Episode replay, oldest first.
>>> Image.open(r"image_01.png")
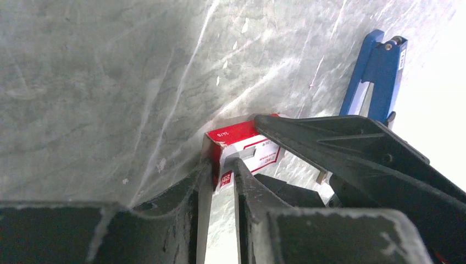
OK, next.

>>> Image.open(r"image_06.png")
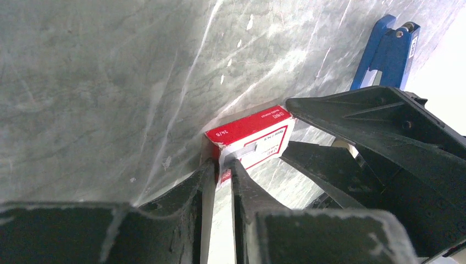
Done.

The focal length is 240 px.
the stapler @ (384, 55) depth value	9.4in.
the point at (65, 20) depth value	2.6in.
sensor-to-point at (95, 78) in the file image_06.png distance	3.2in.
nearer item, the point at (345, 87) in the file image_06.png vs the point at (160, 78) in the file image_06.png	The point at (160, 78) in the file image_06.png.
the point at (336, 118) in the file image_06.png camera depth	6.5in.
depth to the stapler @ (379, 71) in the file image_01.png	9.7in.
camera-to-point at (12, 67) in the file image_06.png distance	2.5in.
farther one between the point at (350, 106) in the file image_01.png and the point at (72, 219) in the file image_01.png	The point at (350, 106) in the file image_01.png.
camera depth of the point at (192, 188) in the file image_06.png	3.6in.
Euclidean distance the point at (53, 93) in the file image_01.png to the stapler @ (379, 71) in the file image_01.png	10.9in.
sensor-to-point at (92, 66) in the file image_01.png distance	3.1in.
